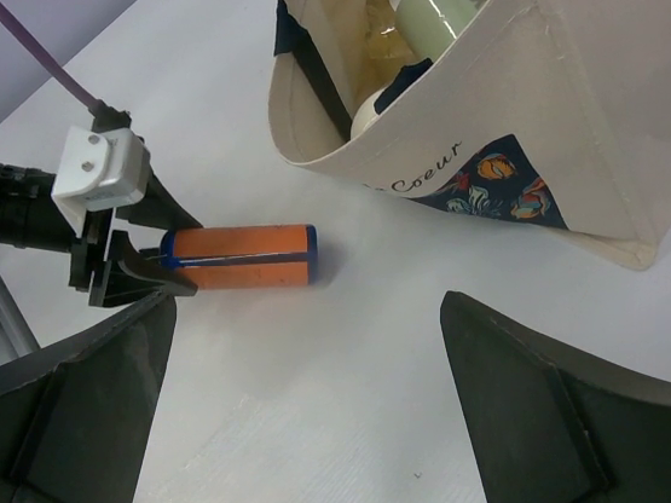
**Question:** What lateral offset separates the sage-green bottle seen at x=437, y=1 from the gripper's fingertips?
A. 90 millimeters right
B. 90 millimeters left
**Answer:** A.

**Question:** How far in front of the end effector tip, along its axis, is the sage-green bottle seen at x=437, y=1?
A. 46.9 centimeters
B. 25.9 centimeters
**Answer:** B.

